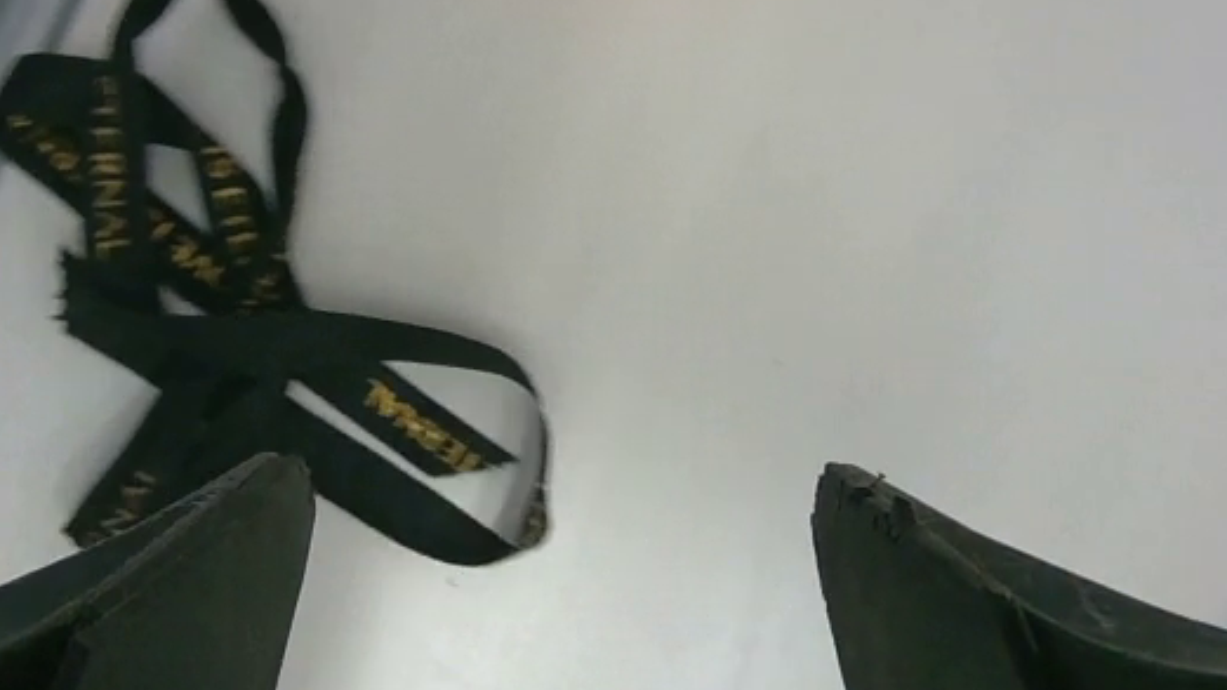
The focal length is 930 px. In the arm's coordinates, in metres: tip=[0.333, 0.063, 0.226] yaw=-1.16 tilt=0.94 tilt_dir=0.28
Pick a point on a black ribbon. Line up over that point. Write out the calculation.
Black ribbon: pixel (76, 121)
Going straight down, the gripper lands at: (466, 436)
Error right in the image ≈ -0.135 m
Error up in the image ≈ 0.109 m
Image right, in the arm's axes = (cos(yaw), sin(yaw)) = (cos(-1.16), sin(-1.16)) = (0.399, -0.917)
Image up, in the arm's axes = (-sin(yaw), cos(yaw)) = (0.917, 0.399)
Move = error right · image right + error up · image up = -0.135 · (0.399, -0.917) + 0.109 · (0.917, 0.399) = (0.046, 0.167) m
New position = tip + move = (0.333, 0.063) + (0.046, 0.167) = (0.379, 0.230) m
Distance to move = √(0.046² + 0.167²) = 0.173 m
Already lined up (within 0.02 m)? 0.173 ≥ 0.02, so no
